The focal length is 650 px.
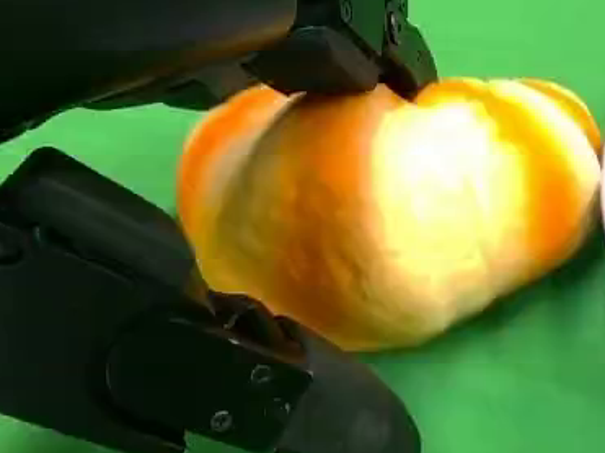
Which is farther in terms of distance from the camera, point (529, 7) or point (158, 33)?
point (529, 7)

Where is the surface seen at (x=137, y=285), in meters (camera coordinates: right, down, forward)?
(-0.020, 0.007, 0.080)

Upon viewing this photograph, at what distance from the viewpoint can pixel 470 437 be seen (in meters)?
0.126

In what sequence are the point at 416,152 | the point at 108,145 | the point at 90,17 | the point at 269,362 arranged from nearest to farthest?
the point at 90,17 < the point at 269,362 < the point at 416,152 < the point at 108,145

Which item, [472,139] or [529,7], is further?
[529,7]

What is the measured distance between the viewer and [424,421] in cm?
13.1

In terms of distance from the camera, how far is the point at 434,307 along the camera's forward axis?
129 millimetres

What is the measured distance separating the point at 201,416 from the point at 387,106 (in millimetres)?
73

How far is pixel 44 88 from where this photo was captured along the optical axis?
0.062m

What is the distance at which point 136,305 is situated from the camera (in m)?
0.080

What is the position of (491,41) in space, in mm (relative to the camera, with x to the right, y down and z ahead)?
(74, -73, 250)

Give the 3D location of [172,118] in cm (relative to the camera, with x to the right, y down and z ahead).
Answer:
(-5.0, -4.2, 24.7)

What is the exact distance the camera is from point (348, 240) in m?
0.124

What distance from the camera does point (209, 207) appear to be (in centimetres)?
14.3

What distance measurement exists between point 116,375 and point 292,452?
0.028 metres

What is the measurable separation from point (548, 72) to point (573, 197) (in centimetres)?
10.5

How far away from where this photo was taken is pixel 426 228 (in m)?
0.125

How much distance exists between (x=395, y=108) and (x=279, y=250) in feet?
0.123

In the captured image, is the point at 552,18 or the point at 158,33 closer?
the point at 158,33

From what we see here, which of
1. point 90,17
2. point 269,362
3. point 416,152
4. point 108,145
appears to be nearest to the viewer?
point 90,17

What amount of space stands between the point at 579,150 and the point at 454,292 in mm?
45

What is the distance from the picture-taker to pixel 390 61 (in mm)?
129

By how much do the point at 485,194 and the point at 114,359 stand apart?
0.266 feet
